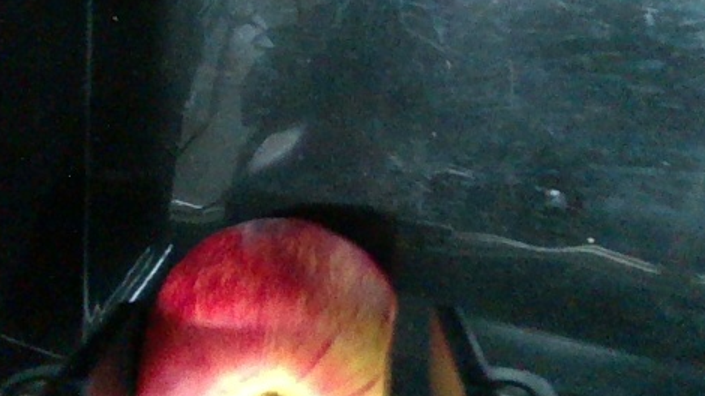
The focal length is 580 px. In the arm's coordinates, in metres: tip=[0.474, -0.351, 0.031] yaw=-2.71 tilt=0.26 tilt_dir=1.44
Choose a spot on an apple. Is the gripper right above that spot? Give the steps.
Apple: pixel (267, 351)
Where the gripper would land: (287, 344)
Error right in the image ≈ 0.001 m
Error up in the image ≈ 0.019 m
Image right, in the arm's axes = (cos(yaw), sin(yaw)) = (cos(-2.71), sin(-2.71)) = (-0.908, -0.418)
Image up, in the arm's axes = (-sin(yaw), cos(yaw)) = (0.418, -0.908)
Move = error right · image right + error up · image up = 0.001 · (-0.908, -0.418) + 0.019 · (0.418, -0.908) = (0.007, -0.018) m
Target = tip + move = (0.474, -0.351) + (0.007, -0.018) = (0.481, -0.369) m
Distance to move = √(0.007² + (-0.018)²) = 0.019 m
Lined up (within 0.02 m)? 0.019 < 0.02, so yes
